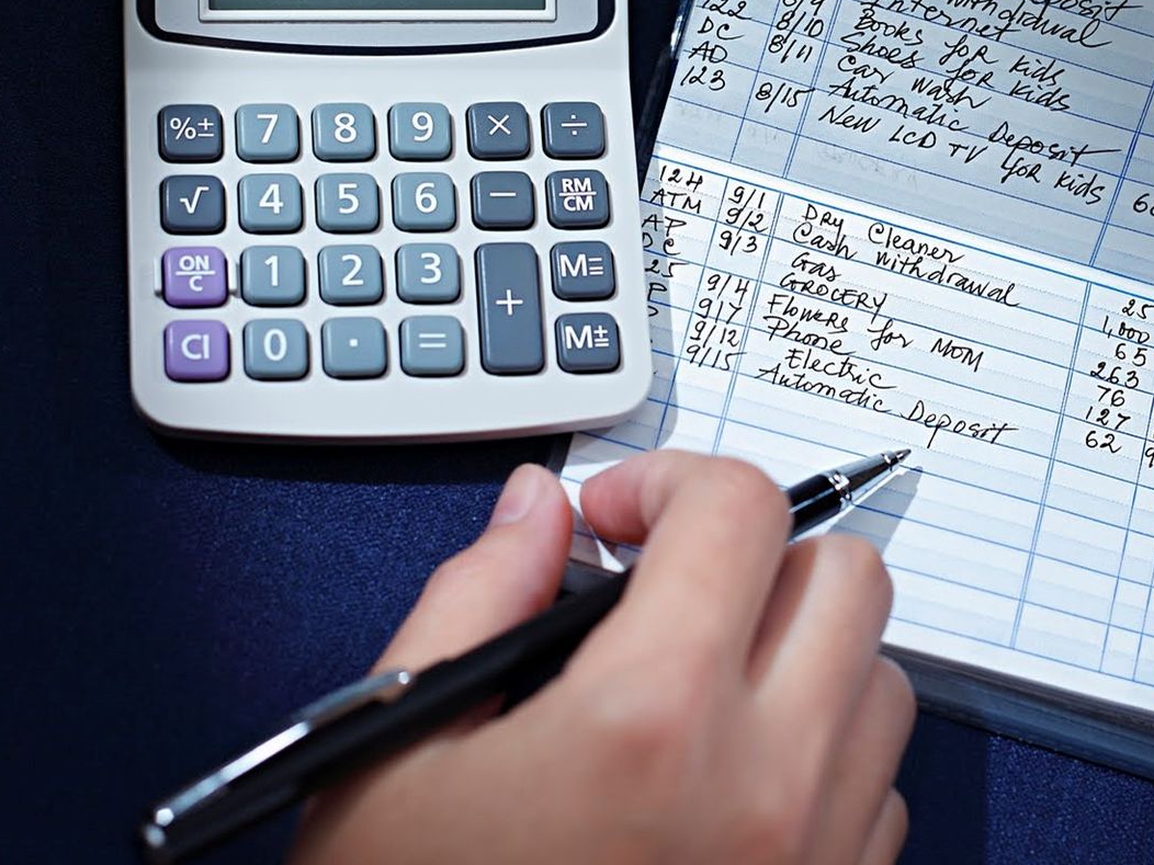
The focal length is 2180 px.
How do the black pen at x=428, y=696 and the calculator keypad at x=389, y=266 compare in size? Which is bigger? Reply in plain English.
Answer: The black pen, by longest dimension.
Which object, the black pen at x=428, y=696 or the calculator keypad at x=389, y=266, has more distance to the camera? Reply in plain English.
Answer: The calculator keypad, I'd say.
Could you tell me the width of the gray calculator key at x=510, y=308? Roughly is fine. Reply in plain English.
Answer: It measures about 1 centimetre.
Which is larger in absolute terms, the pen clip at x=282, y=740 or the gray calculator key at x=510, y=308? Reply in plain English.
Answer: The pen clip wins.
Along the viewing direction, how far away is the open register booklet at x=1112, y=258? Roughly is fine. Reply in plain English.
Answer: Estimated at 39 centimetres.
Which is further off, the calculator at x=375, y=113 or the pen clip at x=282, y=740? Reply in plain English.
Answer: The more distant is the calculator.
